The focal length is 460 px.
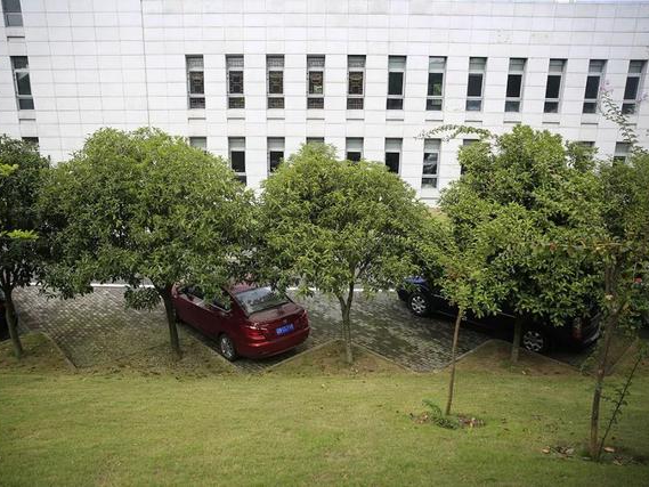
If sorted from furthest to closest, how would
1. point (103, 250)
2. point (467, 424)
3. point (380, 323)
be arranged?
point (380, 323) > point (103, 250) > point (467, 424)

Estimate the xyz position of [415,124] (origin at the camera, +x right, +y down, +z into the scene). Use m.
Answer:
(4.70, -6.12, 23.82)

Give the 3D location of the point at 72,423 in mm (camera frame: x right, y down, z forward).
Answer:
(-3675, 2626, 6601)

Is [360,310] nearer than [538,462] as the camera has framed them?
No

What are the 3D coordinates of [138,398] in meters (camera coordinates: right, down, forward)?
(-3.26, 2.72, 7.96)

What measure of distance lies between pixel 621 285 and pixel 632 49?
23782mm

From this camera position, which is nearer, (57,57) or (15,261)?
(15,261)

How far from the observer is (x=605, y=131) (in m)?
24.5

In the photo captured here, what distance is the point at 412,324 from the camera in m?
13.0

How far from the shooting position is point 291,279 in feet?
30.4

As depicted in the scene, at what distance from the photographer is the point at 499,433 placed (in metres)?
6.54

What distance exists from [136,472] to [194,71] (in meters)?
21.5

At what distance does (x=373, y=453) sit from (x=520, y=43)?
23354 mm

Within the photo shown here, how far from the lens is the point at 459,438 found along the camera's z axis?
6289 millimetres

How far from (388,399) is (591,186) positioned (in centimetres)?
593

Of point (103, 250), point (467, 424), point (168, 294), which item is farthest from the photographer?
point (168, 294)

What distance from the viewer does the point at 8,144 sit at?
376 inches

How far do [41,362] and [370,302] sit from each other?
8948 mm

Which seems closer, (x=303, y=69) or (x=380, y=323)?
(x=380, y=323)

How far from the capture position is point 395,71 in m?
23.4

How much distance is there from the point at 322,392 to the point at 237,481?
3656 mm

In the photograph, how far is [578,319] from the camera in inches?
411

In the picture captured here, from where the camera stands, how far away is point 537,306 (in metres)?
9.14
